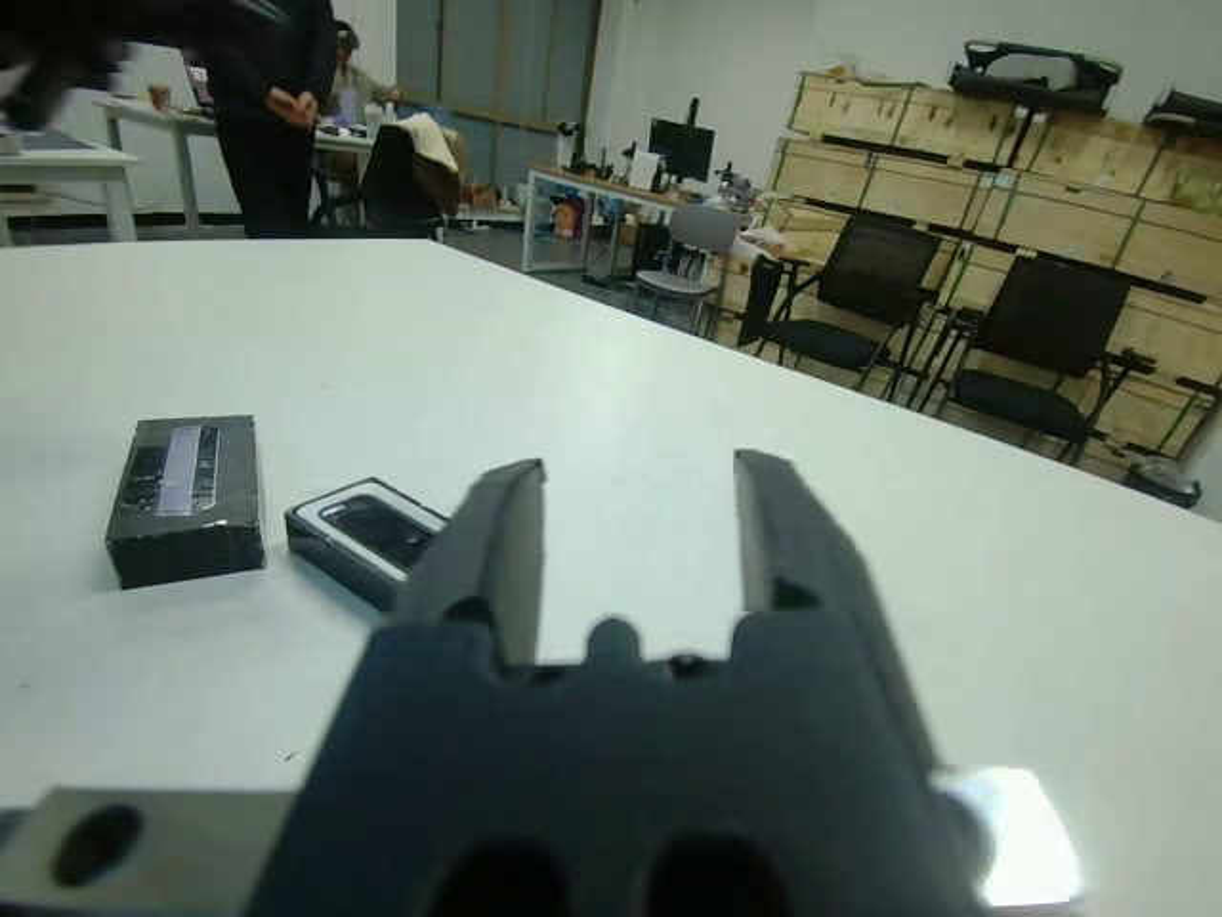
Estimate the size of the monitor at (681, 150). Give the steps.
Actual size ≈ 44.7 cm
Edges: (649, 145), (711, 156)
Apparent size = √((711 - 649)² + (156 - 145)²) = 63 px
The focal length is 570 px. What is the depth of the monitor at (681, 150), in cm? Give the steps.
Distance from the camera = focal length × actual size / apparent size = 570 × 44.7 / 63 = 404.4 cm
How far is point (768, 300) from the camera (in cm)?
259.5
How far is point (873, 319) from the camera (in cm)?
266.1
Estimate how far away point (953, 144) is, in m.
2.445
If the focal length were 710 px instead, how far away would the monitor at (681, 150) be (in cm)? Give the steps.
Distance from the camera = focal length × actual size / apparent size = 710 × 44.7 / 63 = 503.8 cm
